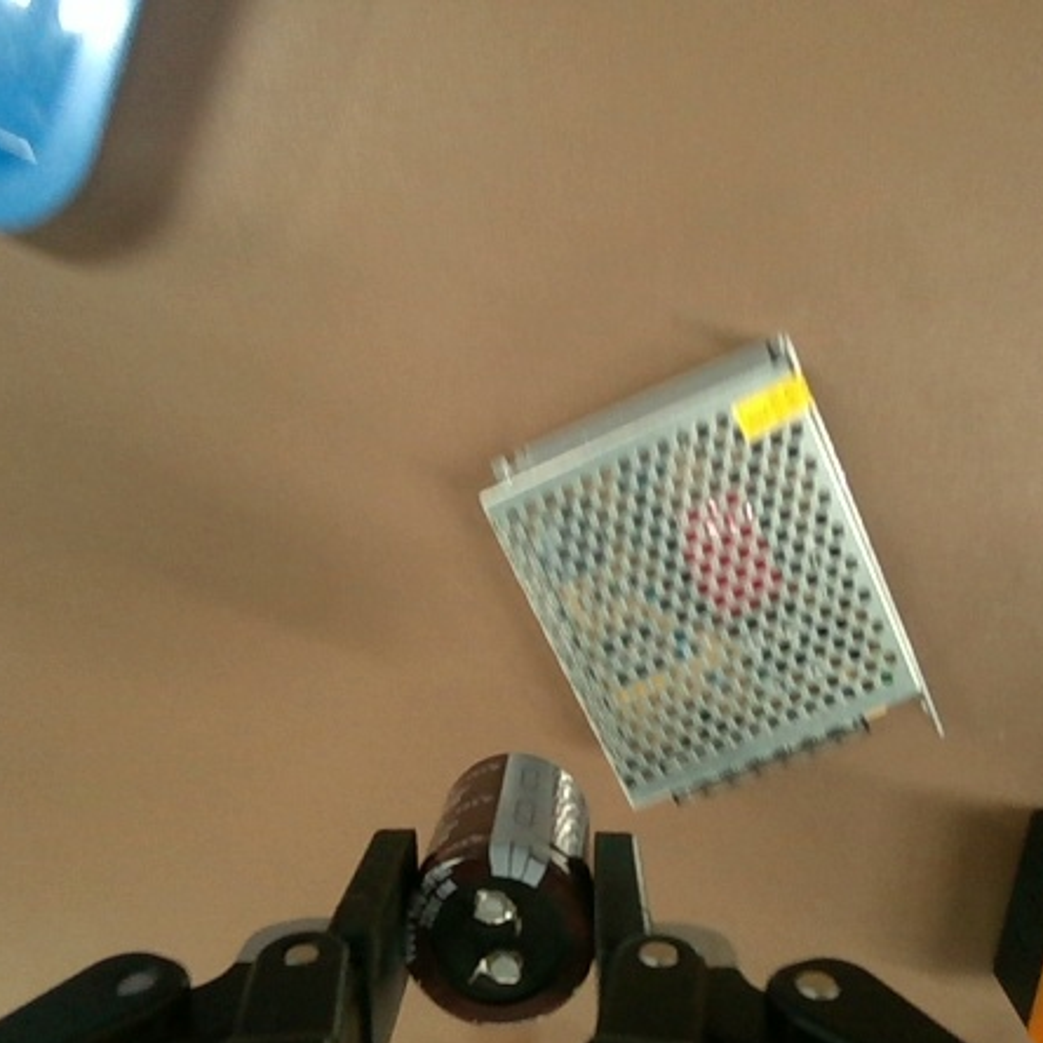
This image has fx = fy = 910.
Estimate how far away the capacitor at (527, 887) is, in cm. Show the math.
Actual size ≈ 2.7 cm
Edge pixels: (419, 887), (590, 887)
Size in pixels = 590 − 419 = 171 px
Distance from the camera = focal length × actual size ÷ size in pixels = 910 × 2.7 ÷ 171 = 14.4 cm
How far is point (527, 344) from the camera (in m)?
0.290
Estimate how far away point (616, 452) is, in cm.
25.4
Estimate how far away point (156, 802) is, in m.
0.342
